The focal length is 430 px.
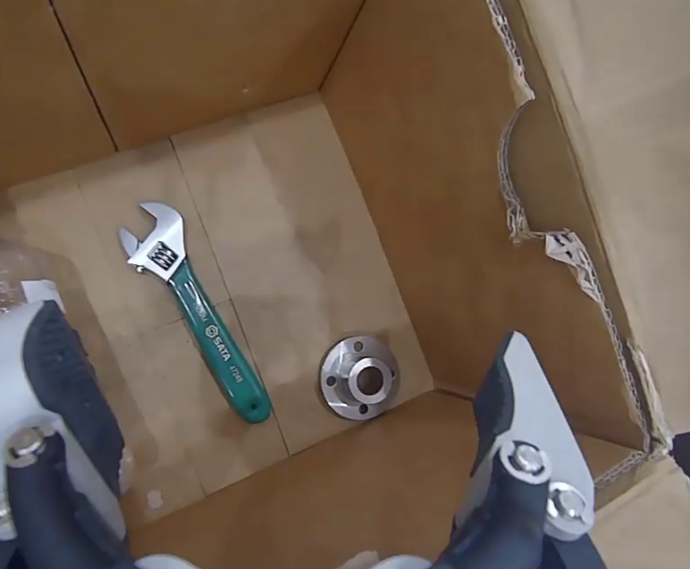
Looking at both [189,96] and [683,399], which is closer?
[683,399]

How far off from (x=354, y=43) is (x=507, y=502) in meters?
0.241

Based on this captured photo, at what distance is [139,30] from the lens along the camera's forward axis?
6.59 inches

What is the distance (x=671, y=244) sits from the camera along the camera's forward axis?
0.540 ft

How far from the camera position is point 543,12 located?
160 millimetres

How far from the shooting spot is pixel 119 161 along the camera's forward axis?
251 millimetres

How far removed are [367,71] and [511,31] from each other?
93 millimetres

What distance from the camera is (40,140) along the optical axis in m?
0.200

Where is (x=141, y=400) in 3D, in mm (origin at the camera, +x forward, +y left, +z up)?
(242, 123, -70)

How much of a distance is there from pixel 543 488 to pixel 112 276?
0.245m

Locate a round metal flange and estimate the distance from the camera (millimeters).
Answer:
[360,378], 278 millimeters

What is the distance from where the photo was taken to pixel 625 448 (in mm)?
176

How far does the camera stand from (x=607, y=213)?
0.542ft

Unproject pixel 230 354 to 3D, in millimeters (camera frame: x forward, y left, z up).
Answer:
(257, 71, -43)

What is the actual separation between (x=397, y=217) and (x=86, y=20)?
0.187 m

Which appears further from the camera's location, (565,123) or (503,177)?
(503,177)

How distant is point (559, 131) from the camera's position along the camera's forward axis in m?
0.165

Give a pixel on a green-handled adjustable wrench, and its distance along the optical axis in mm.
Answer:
(199,321), 254 mm

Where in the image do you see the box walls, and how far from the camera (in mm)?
(196, 37), 188 mm

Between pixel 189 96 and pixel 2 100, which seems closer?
pixel 2 100
